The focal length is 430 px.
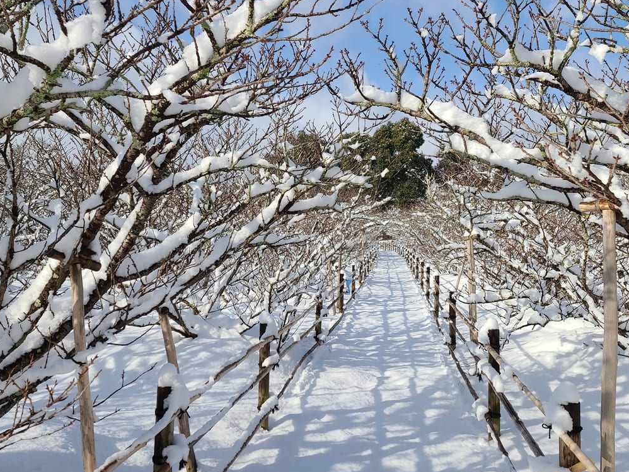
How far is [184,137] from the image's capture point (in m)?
3.55

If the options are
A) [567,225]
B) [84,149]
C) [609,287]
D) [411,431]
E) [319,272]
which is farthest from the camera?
[319,272]

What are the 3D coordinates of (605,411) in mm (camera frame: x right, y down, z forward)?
(1597, 962, 2408)

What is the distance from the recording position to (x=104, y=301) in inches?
149

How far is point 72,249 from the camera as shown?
2543mm

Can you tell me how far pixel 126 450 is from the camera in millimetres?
2450

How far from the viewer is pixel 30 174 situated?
8.45 m

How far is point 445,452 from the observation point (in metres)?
4.61

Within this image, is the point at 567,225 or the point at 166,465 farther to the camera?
the point at 567,225

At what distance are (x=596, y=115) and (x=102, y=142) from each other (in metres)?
3.77

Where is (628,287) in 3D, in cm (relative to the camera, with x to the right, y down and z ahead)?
(455, 74, 629)

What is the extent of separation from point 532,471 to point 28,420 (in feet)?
9.93

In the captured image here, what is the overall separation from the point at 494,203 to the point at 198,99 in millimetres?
8040

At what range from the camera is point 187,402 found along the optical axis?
312 cm

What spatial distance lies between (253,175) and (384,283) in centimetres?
1717

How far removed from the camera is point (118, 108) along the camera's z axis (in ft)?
8.83

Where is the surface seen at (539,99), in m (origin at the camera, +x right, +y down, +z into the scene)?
(2.06, -1.25, 3.91)

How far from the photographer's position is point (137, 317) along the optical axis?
3.59m

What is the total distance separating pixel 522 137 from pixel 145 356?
6.44 m

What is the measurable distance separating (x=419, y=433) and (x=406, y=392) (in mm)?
1263

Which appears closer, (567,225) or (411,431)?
(411,431)

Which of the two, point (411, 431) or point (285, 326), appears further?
point (285, 326)

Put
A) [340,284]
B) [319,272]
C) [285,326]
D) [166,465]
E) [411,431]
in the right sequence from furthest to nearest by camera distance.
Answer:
[319,272]
[340,284]
[285,326]
[411,431]
[166,465]
